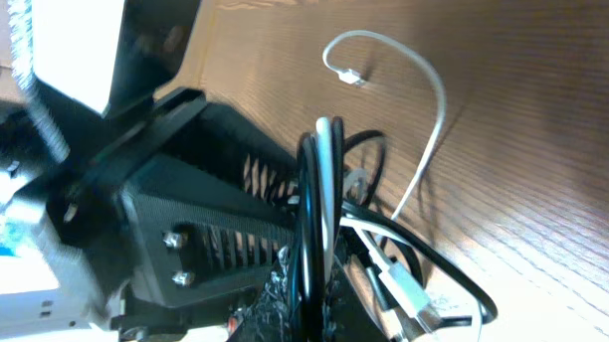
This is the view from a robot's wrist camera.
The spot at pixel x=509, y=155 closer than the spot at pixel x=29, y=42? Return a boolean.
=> false
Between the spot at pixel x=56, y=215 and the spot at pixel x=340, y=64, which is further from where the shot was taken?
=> The spot at pixel x=340, y=64 lies farther out.
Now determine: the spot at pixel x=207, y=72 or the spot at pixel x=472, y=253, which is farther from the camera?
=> The spot at pixel x=207, y=72 is the farther one.
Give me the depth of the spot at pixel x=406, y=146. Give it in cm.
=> It's roughly 26.0cm from the lens.
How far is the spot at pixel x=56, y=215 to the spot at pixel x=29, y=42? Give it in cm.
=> The distance is about 5.2cm.
